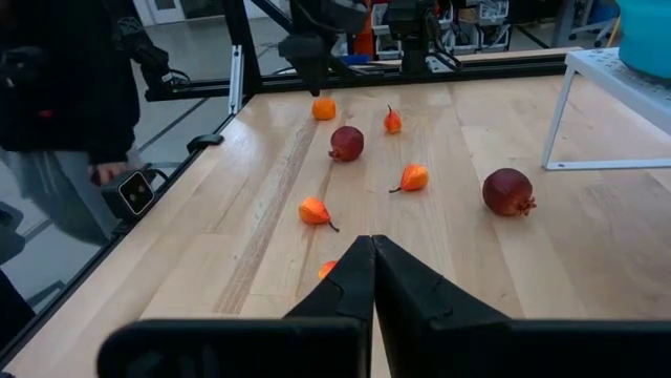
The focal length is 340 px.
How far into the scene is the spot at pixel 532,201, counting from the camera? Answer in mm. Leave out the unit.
344

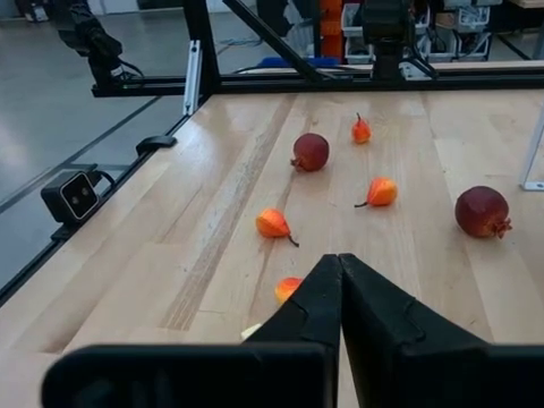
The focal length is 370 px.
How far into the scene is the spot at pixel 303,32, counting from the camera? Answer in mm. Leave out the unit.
2782

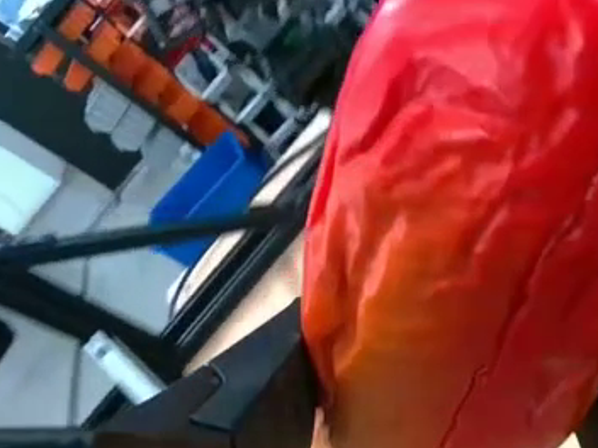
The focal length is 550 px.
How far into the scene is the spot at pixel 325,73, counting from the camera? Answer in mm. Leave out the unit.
597

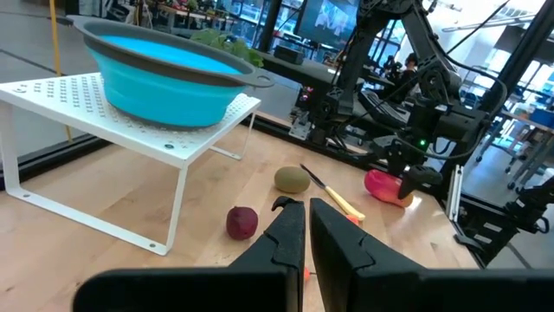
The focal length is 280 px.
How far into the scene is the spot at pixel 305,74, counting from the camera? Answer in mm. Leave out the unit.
1184

